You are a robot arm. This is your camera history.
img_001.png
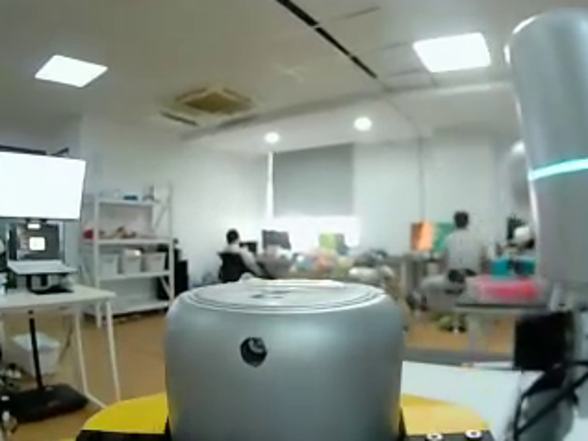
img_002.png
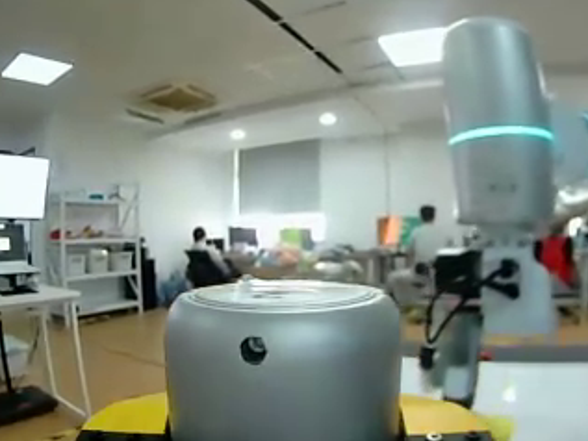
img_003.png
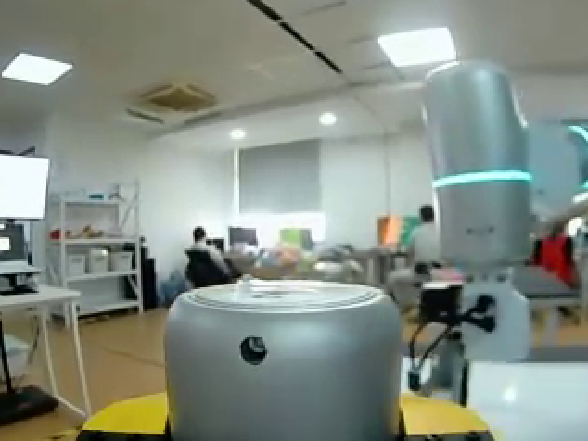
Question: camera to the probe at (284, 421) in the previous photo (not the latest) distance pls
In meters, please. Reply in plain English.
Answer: Depth: 0.06 meters.

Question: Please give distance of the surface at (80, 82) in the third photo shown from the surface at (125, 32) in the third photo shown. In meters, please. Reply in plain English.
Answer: Around 1.20 meters, point to point.

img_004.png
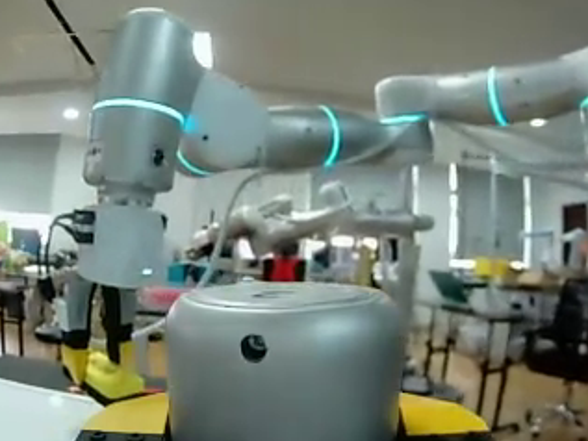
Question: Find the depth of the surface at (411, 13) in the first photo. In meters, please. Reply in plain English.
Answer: Estimated at 2.54 meters.

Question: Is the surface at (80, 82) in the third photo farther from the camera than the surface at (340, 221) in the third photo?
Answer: no

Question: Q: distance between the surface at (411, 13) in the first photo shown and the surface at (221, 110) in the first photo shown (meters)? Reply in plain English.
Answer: Just about 2.79 meters.

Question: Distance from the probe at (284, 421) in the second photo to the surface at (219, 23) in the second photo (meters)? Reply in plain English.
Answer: ~3.16 meters

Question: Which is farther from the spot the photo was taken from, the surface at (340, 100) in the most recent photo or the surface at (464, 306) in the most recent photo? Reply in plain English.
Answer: It would be the surface at (340, 100) in the most recent photo.

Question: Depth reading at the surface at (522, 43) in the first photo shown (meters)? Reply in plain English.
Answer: 0.22 meters from the camera.

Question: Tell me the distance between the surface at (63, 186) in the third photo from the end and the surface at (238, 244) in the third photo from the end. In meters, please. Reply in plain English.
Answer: It comes to 2.67 meters.

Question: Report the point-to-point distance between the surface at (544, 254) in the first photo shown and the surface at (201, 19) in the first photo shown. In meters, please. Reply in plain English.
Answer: I get 2.99 meters.

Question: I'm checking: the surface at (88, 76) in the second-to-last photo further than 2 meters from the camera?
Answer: yes

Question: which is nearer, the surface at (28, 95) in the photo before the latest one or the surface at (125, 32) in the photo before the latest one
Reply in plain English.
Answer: That's the surface at (125, 32) in the photo before the latest one.

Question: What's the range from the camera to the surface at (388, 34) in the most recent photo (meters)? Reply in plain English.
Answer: Roughly 2.71 meters from the viewpoint.

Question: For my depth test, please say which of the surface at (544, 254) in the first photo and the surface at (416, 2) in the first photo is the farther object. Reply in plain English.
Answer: Farther: the surface at (416, 2) in the first photo

